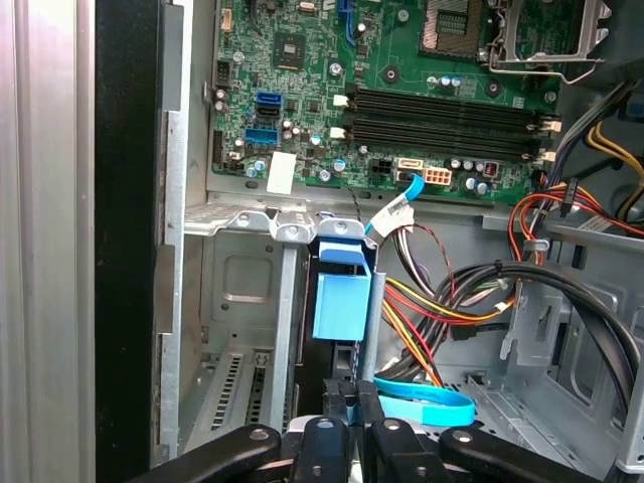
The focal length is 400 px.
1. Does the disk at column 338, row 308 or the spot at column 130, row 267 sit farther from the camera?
The disk at column 338, row 308 is further.
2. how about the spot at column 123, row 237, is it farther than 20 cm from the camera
no
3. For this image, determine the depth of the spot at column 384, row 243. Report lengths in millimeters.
I'd say 299 mm.
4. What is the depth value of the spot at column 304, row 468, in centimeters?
Close to 8.7 cm.
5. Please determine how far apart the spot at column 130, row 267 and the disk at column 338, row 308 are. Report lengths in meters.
Close to 0.075 m.
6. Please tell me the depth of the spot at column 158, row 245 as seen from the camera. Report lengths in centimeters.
Estimated at 13.2 cm.
